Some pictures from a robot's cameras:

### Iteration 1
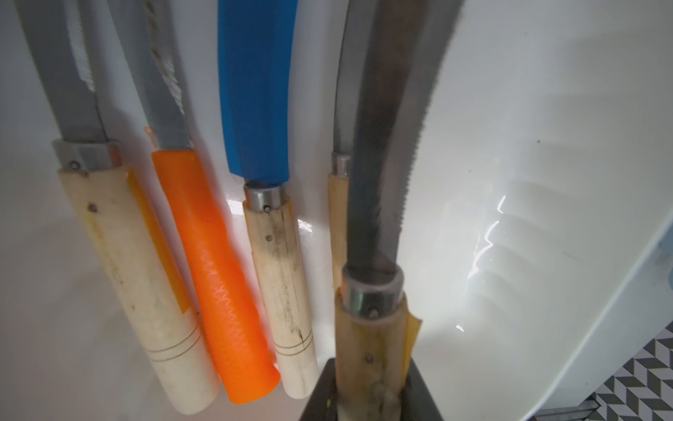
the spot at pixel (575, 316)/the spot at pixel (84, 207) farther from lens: The spot at pixel (575, 316).
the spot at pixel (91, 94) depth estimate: 9.2 cm.

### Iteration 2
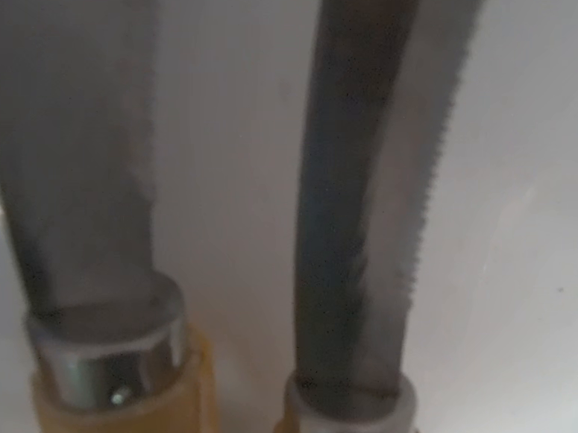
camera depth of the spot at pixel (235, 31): 5.6 cm.

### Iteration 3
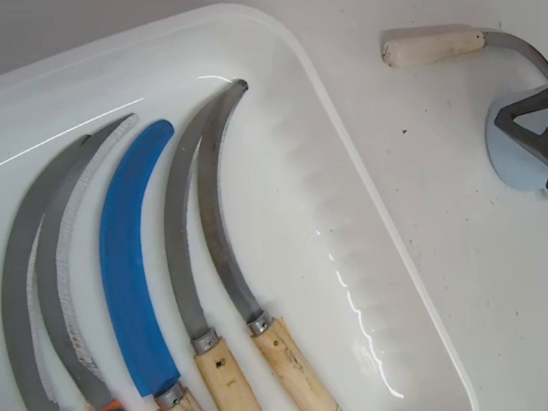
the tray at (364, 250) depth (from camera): 37.9 cm.

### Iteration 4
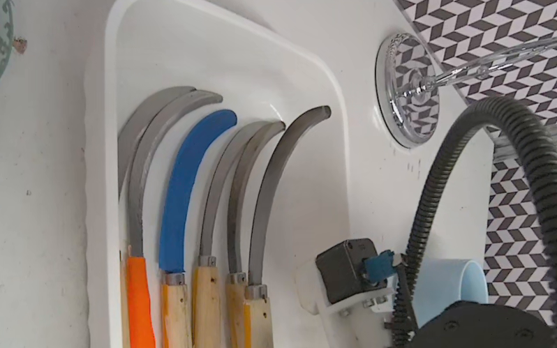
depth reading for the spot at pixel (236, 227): 42.3 cm.
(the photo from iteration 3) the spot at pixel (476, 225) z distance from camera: 47.7 cm.
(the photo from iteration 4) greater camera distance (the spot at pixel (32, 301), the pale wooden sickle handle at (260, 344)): The pale wooden sickle handle at (260, 344).

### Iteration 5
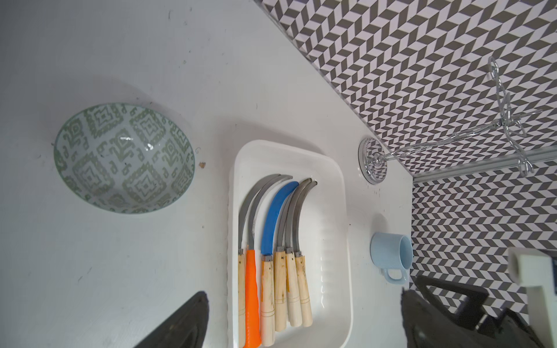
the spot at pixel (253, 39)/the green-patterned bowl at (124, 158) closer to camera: The green-patterned bowl at (124, 158).
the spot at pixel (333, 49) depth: 50.0 cm.
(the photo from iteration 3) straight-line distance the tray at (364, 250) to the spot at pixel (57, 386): 21.5 cm.
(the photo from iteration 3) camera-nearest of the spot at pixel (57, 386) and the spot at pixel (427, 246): The spot at pixel (57, 386).
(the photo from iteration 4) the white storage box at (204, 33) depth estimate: 37.4 cm.
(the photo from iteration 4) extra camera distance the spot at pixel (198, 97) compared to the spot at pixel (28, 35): 10.1 cm.
